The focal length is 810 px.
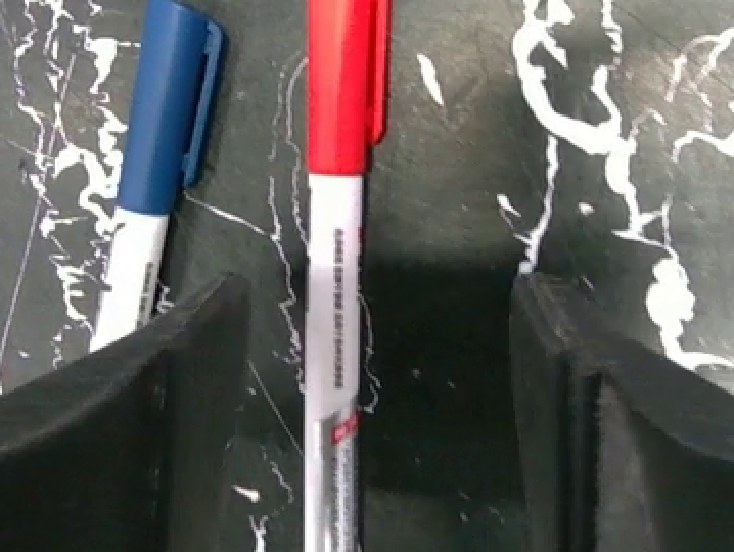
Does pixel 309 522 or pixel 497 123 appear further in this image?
pixel 309 522

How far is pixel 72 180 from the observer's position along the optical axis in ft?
0.555

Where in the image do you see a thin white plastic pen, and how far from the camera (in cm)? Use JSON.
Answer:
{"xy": [332, 375], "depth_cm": 15.6}

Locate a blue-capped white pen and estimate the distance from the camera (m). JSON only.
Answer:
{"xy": [160, 170], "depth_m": 0.155}

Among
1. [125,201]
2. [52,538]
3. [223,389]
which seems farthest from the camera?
[125,201]

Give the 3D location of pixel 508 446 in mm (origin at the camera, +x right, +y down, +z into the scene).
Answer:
(28, 33, 160)

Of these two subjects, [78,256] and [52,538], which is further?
[78,256]

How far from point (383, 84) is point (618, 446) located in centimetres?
8.8

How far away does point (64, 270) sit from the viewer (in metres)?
0.174

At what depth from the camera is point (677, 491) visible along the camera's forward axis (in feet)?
0.217

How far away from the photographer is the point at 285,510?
0.173m

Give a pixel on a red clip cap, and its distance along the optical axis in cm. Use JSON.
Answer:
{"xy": [346, 58], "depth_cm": 14.2}

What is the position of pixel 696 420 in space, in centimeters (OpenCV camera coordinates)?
(3.2, 1.4, 7.8)

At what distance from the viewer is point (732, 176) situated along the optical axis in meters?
0.141

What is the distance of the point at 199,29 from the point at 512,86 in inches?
2.34

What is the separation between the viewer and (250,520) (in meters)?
0.175

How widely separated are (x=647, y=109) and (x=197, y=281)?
0.095m

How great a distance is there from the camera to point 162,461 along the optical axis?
0.336 ft

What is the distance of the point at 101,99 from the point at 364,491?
0.096m

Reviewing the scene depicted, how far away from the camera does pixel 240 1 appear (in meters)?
0.154
